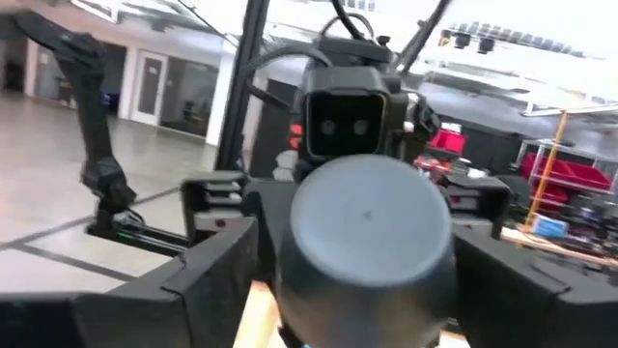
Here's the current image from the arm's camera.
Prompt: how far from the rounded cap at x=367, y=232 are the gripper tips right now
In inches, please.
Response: 1.5

